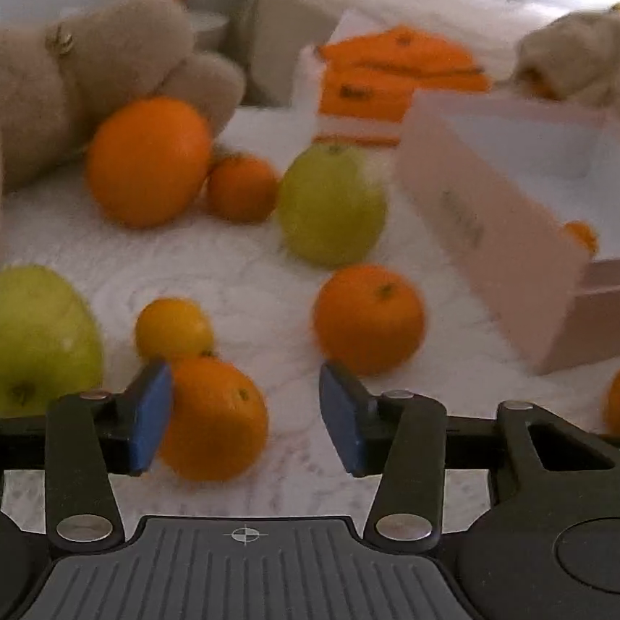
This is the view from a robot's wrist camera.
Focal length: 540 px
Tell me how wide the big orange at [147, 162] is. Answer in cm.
Maybe 6.5 cm.

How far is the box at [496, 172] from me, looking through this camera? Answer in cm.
It's about 24.8 cm away.

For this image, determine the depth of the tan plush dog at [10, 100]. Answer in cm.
The tan plush dog at [10, 100] sits about 27.3 cm away.

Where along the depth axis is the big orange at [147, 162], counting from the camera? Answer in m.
The camera is 0.273 m from the big orange at [147, 162].

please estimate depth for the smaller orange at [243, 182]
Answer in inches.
Approximately 11.7 in.

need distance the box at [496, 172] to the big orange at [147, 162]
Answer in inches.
roughly 7.0 in

